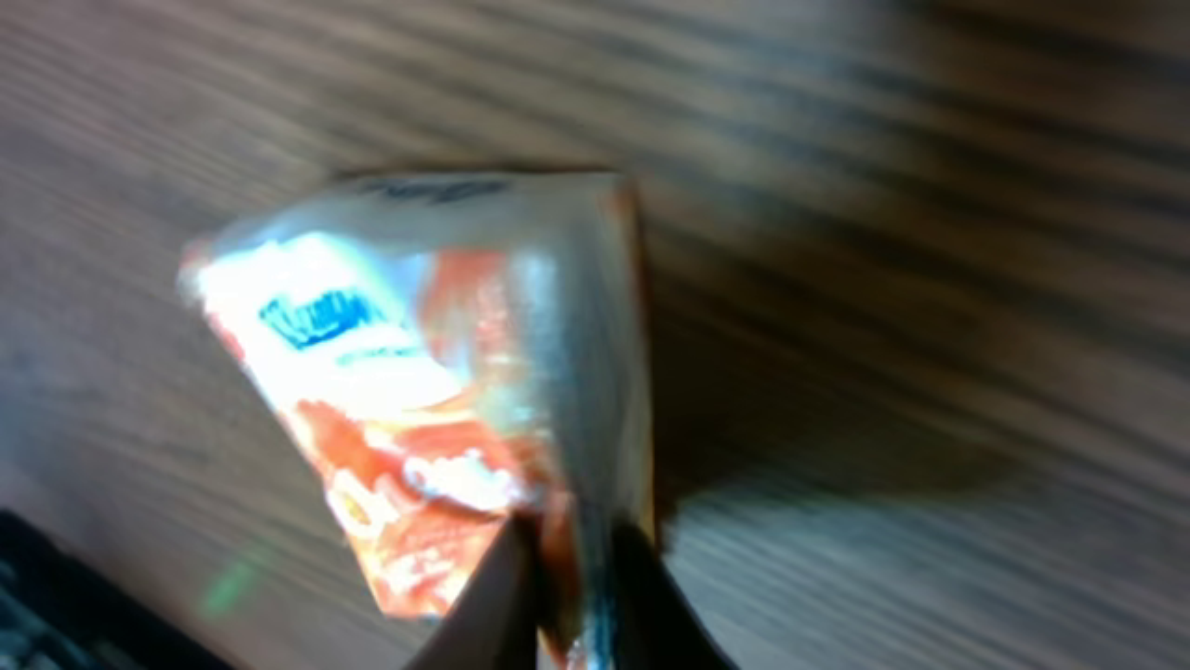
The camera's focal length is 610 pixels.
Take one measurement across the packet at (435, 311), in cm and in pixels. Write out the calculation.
True size ≈ 5.2 cm
Opposite edges: (376, 177), (524, 510)
Apparent size = √((524 − 376)² + (510 − 177)²) = 364 px
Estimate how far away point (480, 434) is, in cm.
8.5
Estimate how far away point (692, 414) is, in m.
0.086
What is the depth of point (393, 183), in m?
0.086
